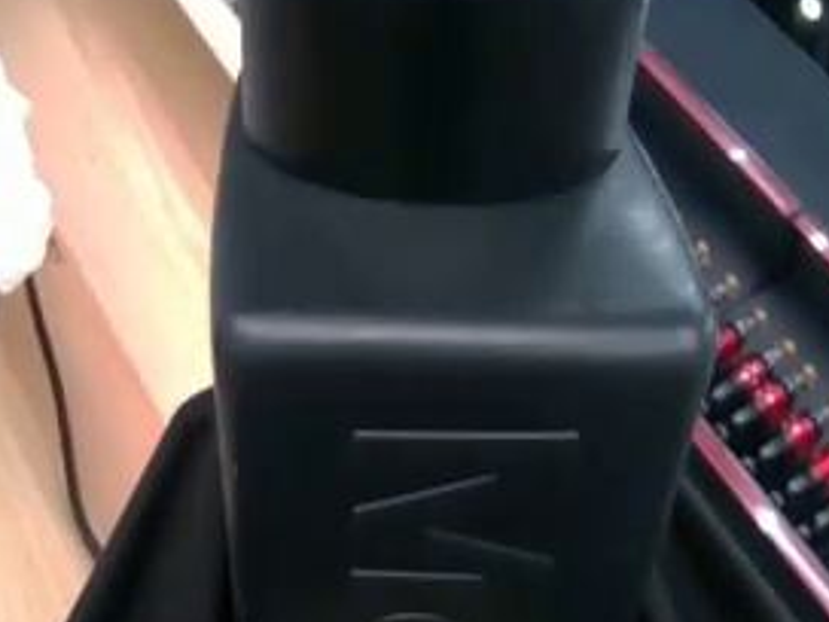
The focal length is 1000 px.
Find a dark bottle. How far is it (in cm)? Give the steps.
Pixel: (467, 318)
Edge pixels: (220, 429), (690, 429)
Apparent span = 690 - 220 = 470 px
Real span ~ 3.4 cm
Depth = focal length * real span / apparent span = 1000 * 3.4 / 470 = 7.2 cm
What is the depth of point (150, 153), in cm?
62.0
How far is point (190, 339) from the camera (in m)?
0.579
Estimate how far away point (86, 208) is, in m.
0.632
